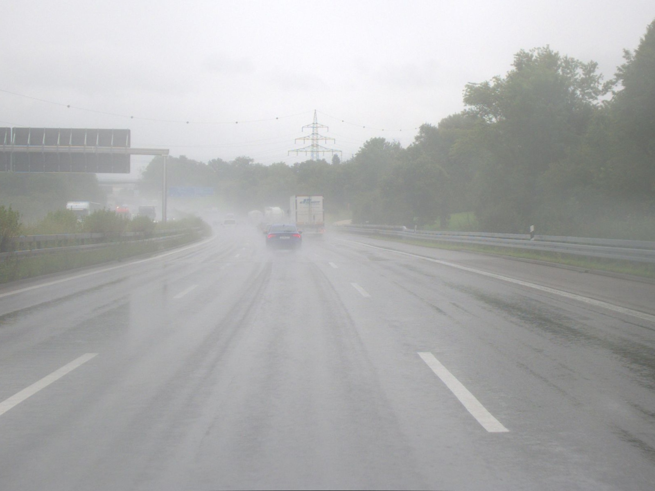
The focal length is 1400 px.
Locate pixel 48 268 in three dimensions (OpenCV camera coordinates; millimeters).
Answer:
(-7697, 635, 38606)

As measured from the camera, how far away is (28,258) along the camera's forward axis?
3598 cm

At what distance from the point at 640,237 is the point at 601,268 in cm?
2037

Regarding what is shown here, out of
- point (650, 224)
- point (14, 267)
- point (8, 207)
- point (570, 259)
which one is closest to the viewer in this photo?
point (14, 267)

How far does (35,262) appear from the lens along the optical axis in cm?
3627

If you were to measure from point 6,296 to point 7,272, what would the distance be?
5.03 m

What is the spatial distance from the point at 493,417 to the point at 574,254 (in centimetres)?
3690

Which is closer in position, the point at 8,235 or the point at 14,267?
the point at 14,267

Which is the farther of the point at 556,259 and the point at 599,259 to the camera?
the point at 556,259

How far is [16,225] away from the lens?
36.7 meters

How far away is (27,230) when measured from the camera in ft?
120

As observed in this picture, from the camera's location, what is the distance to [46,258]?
3956 centimetres

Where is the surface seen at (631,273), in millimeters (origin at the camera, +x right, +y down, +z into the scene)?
(7918, 715, 36596)

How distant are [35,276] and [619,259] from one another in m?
16.7

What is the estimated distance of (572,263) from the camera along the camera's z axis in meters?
44.1

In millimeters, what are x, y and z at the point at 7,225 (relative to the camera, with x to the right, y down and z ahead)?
(-8353, -528, 36544)

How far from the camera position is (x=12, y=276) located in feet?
112

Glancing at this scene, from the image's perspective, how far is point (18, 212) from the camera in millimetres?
36636

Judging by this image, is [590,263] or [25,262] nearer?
[25,262]

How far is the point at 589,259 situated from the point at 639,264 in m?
5.44

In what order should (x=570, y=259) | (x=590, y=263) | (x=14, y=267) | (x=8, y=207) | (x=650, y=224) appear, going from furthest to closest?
(x=650, y=224), (x=570, y=259), (x=590, y=263), (x=8, y=207), (x=14, y=267)

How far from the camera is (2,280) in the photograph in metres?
33.1

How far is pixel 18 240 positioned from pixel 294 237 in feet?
105
